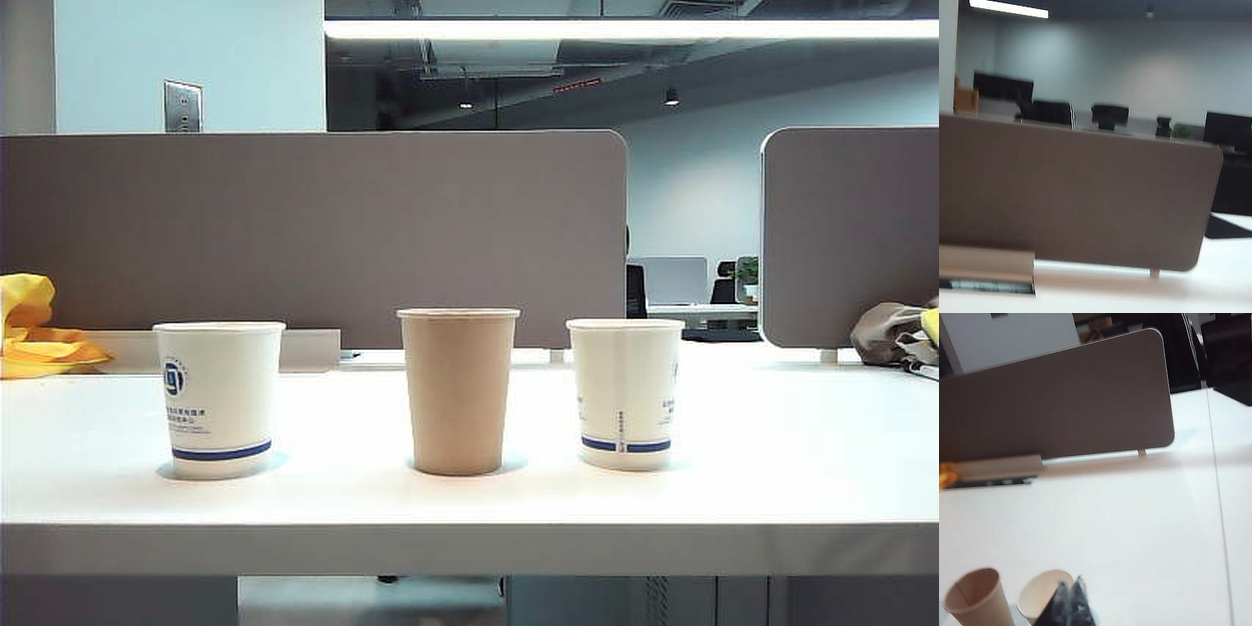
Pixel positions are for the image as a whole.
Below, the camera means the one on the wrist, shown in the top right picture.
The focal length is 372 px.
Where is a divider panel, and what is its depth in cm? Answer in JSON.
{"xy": [997, 193], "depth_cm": 84.7}
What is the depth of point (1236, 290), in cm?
95.1
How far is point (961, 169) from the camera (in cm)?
82.2
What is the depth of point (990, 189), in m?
0.842
